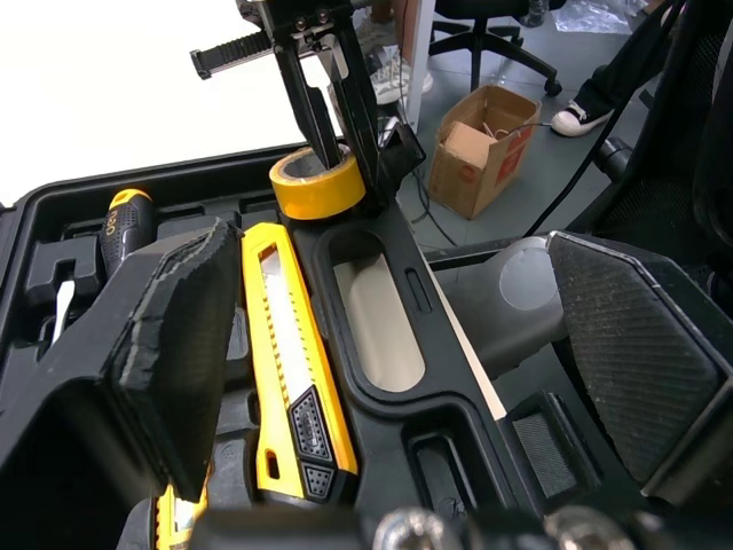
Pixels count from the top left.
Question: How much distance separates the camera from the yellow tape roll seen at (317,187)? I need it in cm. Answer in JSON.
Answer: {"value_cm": 21.5}

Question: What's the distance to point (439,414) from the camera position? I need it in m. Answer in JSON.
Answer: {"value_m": 0.175}

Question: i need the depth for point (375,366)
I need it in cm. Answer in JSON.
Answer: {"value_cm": 20.1}

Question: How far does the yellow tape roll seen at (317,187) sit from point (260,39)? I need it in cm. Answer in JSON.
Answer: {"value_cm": 7.3}

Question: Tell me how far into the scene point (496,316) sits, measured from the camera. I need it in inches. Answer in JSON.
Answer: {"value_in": 16.1}

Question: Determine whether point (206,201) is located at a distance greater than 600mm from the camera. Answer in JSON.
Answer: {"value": false}

